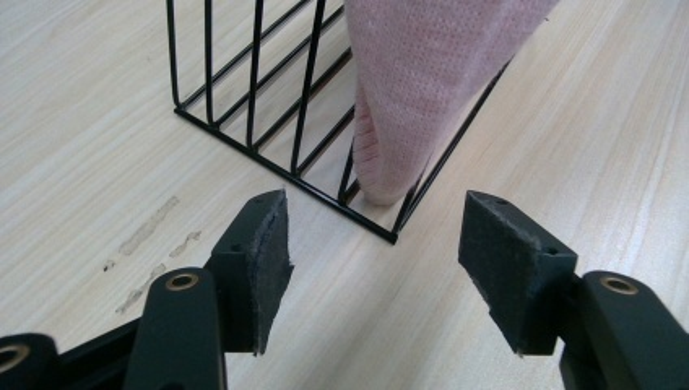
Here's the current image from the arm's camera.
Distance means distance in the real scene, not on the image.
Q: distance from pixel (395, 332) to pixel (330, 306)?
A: About 3.2 centimeters
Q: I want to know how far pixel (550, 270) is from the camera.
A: About 7.2 centimeters
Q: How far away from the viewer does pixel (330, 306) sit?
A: About 16.7 centimeters
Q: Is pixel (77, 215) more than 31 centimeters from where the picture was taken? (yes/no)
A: No
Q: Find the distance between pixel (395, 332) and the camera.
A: About 16.0 centimeters
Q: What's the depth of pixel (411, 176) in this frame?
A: About 13.8 centimeters
